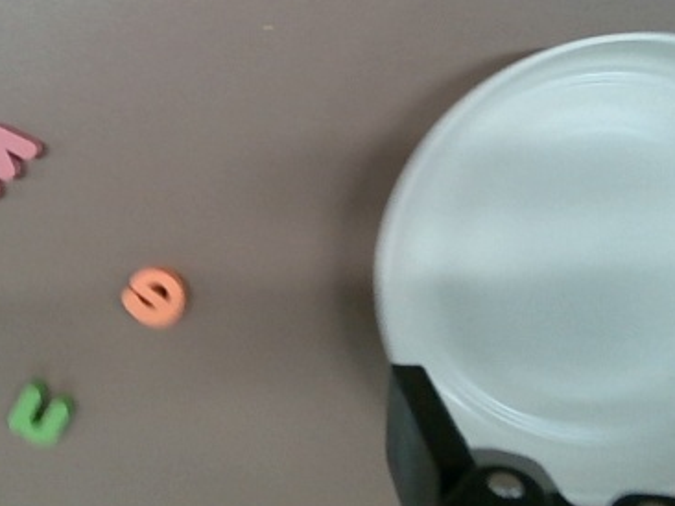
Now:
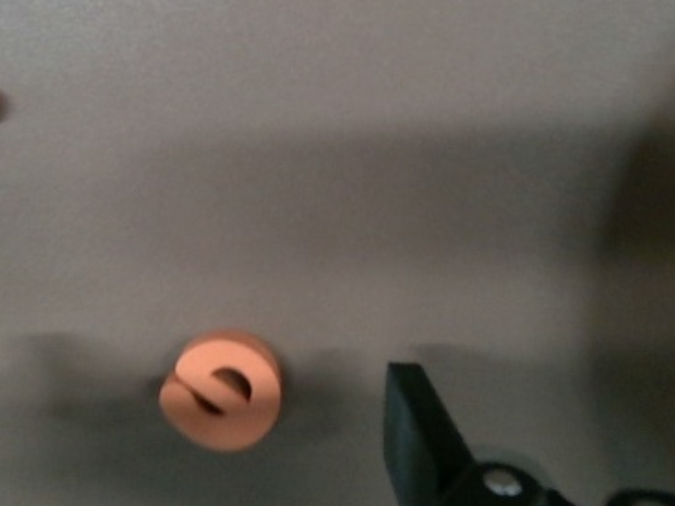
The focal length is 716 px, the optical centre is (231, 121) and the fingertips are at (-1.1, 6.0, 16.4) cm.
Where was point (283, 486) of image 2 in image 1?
[185, 343]
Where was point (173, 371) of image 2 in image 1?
[129, 285]
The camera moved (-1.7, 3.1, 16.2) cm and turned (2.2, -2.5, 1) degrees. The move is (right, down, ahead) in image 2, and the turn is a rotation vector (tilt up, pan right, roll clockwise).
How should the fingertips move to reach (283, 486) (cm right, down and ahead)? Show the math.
Match in image 1: (185, 343)
Lens distortion: small
Without the rotation = (185, 343) rotated by (-2.2, 2.5, -1) degrees = (220, 374)
Parallax in y = 374 - 486 = -112 px
Pixels from centre = 374 - 121 = 253 px
Depth = (focal length * move down - pixels from centre * move ahead) / parallax = (716 * 3.1 - 253 * 16.2) / (-112) = (2219.6 - 4098.6) / (-112) = -1879 / (-112) = 16.8 cm
Right of the camera = (x - centre x) * depth / focal length = (283 - 231) * 16.8 / 716 = 1.2 cm
Down from the camera = (y - centre y) * depth / focal length = (486 - 121) * 16.8 / 716 = 8.6 cm
Offset = (right, down, depth) - fingertips = (1.2, 8.6, 16.8) - (-1.1, 6.0, 16.4) = (2.3, 2.6, 0.4) cm
Between the fingers? no
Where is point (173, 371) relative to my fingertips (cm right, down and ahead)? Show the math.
Match in image 1: (129, 285)
Lens distortion: small
Without the rotation = (129, 285) rotated by (-2.2, 2.5, -1) degrees = (163, 315)
Parallax in y = 315 - 371 = -56 px
Pixels from centre = 315 - 121 = 194 px
Depth = (focal length * move down - pixels from centre * move ahead) / parallax = (716 * 3.1 - 194 * 16.2) / (-56) = (2219.6 - 3142.8) / (-56) = -923.2 / (-56) = 16.5 cm
Right of the camera = (x - centre x) * depth / focal length = (173 - 231) * 16.5 / 716 = -1.3 cm
Down from the camera = (y - centre y) * depth / focal length = (371 - 121) * 16.5 / 716 = 5.8 cm
Offset = (right, down, depth) - fingertips = (-1.3, 5.8, 16.5) - (-1.1, 6.0, 16.4) = (-0.2, -0.2, 0.1) cm
Between the fingers? yes
